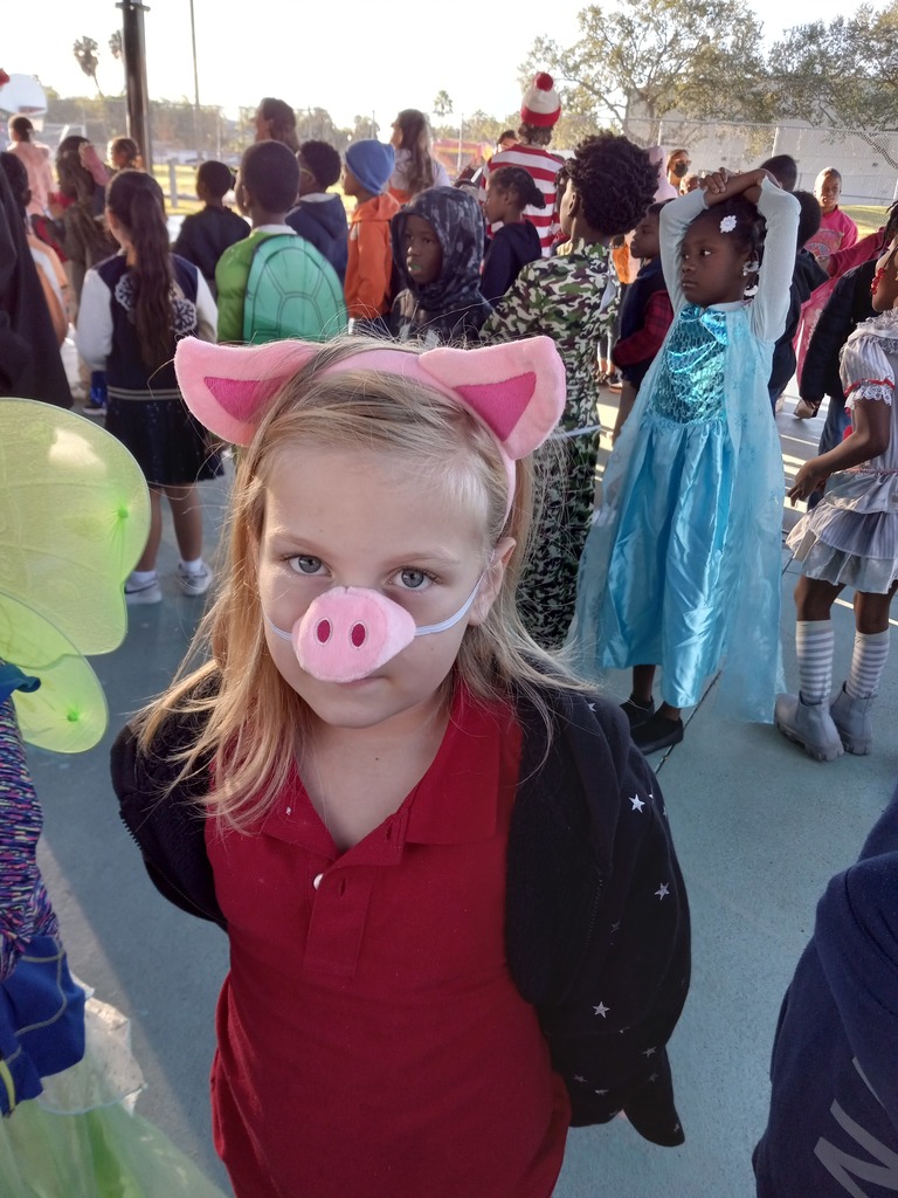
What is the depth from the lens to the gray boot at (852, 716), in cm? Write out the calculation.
Opposite edges: (843, 685), (864, 755)
Real size across the line of sight ≈ 19.4 cm
Apparent size = √((864 - 843)² + (755 - 685)²) = 73 px
Focal length ≈ 930 px
Distance from the camera = focal length × real size / apparent size = 930 × 19.4 / 73 = 247.2 cm
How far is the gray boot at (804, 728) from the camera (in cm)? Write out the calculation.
Opposite edges: (777, 728), (837, 728)
Real size across the line of sight ≈ 15.4 cm
Apparent size = 837 - 777 = 60 px
Distance from the camera = focal length × real size / apparent size = 930 × 15.4 / 60 = 238.7 cm
